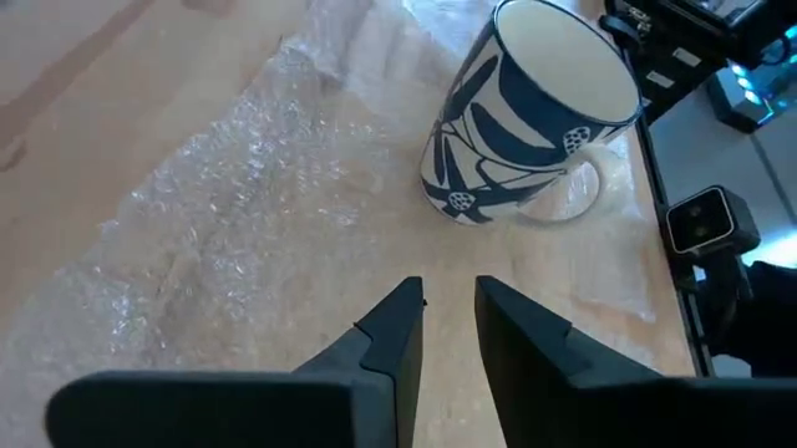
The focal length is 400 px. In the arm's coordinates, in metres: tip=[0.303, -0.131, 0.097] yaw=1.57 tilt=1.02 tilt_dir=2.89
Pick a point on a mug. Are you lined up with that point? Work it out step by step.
Mug: at (543, 100)
Where the gripper would land if lowered vertically: (347, 384)
Error right in the picture ≈ 0.042 m
Error up in the picture ≈ 0.085 m
Picture right, in the arm's axes = (cos(yaw), sin(yaw)) = (cos(1.57), sin(1.57)) = (0.001, 1.000)
Picture up, in the arm's axes = (-sin(yaw), cos(yaw)) = (-1.000, 0.001)
Move = error right × picture right + error up × picture up = 0.042 × (0.001, 1.000) + 0.085 × (-1.000, 0.001) = (-0.085, 0.042) m
Goal = tip + move = (0.303, -0.131) + (-0.085, 0.042) = (0.218, -0.089) m
Distance to move = √((-0.085)² + 0.042²) = 0.095 m
Lined up (within 0.02 m)? 0.095 ≥ 0.02, so no
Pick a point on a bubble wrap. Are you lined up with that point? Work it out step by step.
Bubble wrap: at (201, 260)
Where the gripper would land if lowered vertically: (347, 384)
Error right in the picture ≈ -0.073 m
Error up in the picture ≈ 0.047 m
Picture right, in the arm's axes = (cos(yaw), sin(yaw)) = (cos(1.57), sin(1.57)) = (0.001, 1.000)
Picture up, in the arm's axes = (-sin(yaw), cos(yaw)) = (-1.000, 0.001)
Move = error right × picture right + error up × picture up = -0.073 × (0.001, 1.000) + 0.047 × (-1.000, 0.001) = (-0.047, -0.073) m
Goal = tip + move = (0.303, -0.131) + (-0.047, -0.073) = (0.256, -0.204) m
Distance to move = √((-0.047)² + (-0.073)²) = 0.087 m
Lined up (within 0.02 m)? 0.087 ≥ 0.02, so no
